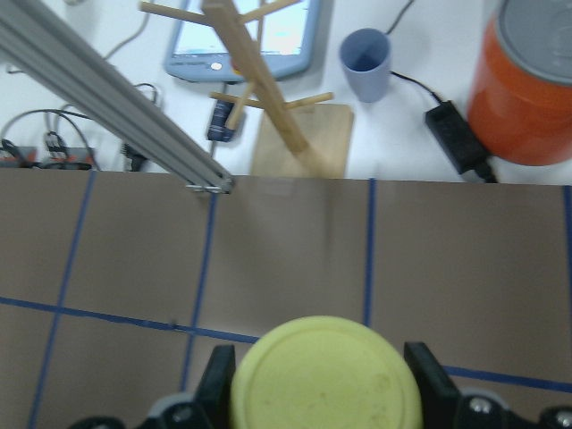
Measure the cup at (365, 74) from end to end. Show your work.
Physical size ~ 11.2 cm
Endpoints: (365, 29), (365, 102)
Size in the image = 102 - 29 = 73 px
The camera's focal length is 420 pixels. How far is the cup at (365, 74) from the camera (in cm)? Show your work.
Depth = focal length * physical size / size in the image = 420 * 11.2 / 73 = 64.4 cm
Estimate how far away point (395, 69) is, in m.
0.700
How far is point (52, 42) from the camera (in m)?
0.327
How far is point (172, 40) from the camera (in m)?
0.817
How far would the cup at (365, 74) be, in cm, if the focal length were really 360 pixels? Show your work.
Depth = focal length * physical size / size in the image = 360 * 11.2 / 73 = 55.2 cm
